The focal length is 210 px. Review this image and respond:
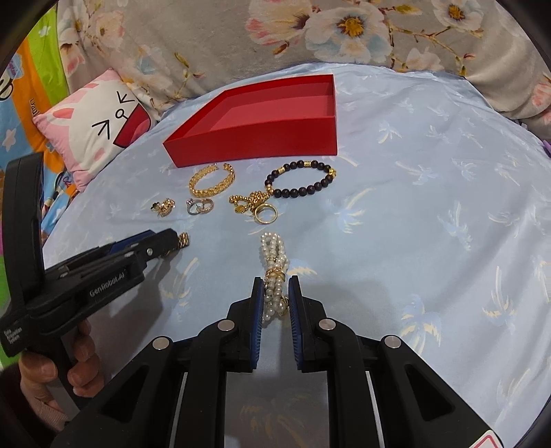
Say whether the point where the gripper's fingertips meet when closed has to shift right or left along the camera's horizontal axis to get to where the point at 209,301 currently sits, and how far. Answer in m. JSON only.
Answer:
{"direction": "left", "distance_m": 0.052}

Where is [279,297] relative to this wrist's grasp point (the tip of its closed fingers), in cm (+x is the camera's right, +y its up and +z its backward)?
(0.0, -0.5, -0.4)

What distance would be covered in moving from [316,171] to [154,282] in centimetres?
19.7

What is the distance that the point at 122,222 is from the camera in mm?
246

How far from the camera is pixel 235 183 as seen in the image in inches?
9.21

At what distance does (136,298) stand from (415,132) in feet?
1.30

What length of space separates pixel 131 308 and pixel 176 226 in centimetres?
9.9

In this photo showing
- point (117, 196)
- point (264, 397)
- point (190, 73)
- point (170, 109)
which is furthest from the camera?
point (170, 109)

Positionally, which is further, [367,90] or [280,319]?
[367,90]

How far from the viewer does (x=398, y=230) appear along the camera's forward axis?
0.15 m

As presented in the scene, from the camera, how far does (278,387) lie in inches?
4.01

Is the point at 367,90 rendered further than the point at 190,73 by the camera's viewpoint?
No

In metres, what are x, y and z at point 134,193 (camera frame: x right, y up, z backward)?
(-0.232, 0.062, -0.288)

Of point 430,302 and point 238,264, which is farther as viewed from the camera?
point 238,264

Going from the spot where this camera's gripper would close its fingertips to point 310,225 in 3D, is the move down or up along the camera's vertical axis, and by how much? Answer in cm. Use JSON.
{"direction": "up", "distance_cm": 4.1}

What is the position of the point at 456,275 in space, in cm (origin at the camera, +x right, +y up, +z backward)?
(13.4, -3.2, -11.4)

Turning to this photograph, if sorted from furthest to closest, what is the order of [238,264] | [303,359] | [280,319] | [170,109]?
[170,109] → [238,264] → [280,319] → [303,359]

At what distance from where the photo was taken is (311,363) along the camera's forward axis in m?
0.06

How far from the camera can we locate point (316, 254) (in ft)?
0.51

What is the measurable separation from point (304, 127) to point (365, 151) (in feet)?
0.26

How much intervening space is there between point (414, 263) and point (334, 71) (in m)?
0.47

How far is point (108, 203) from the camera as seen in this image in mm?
299

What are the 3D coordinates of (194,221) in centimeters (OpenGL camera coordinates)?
(-8.5, 1.0, -20.9)

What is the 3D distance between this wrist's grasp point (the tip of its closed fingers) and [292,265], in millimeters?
30

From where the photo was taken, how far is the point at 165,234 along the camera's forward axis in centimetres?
16.4

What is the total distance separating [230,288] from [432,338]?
147 mm

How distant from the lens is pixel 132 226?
9.17 inches
